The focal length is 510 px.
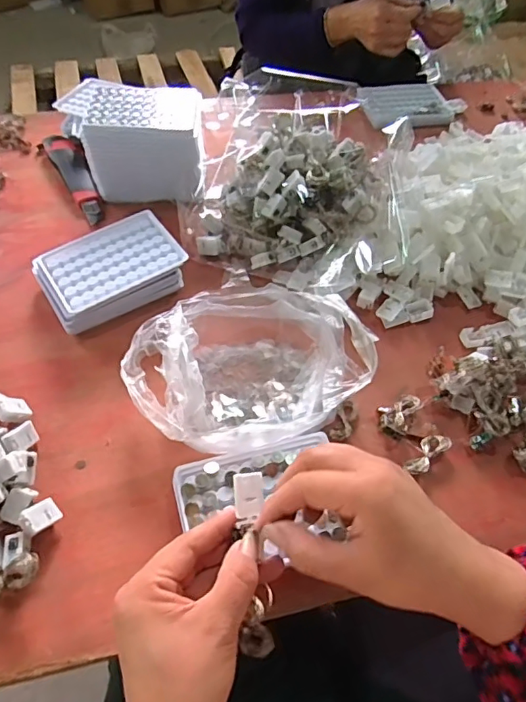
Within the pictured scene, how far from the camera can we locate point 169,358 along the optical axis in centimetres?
43.8

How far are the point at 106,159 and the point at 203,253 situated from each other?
0.518 ft

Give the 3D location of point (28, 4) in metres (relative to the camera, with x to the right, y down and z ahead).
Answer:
(-0.990, -1.459, 2.151)

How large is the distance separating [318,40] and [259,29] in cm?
12.2

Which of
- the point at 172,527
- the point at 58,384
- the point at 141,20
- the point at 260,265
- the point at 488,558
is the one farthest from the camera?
the point at 141,20

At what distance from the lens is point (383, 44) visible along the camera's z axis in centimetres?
82.6

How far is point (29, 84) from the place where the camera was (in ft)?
5.28

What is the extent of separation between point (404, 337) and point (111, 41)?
6.555 ft

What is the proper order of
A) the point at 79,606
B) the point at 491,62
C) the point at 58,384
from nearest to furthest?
the point at 79,606, the point at 58,384, the point at 491,62

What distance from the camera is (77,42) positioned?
6.559 feet

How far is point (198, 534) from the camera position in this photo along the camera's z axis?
30.8cm

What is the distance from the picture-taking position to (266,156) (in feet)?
1.83

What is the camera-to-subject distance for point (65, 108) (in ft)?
2.25

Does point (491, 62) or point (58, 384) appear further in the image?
point (491, 62)

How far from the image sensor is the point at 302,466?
315 millimetres

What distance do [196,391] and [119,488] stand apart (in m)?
0.10

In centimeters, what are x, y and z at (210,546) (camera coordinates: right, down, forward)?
(-3.2, 11.9, 31.0)

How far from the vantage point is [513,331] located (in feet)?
1.73

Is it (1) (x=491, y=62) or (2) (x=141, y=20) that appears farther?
(2) (x=141, y=20)

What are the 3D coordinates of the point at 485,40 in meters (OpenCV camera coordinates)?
(0.650, -0.906, 1.488)

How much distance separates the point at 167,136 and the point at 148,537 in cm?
42.4

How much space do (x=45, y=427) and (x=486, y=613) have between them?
0.37m
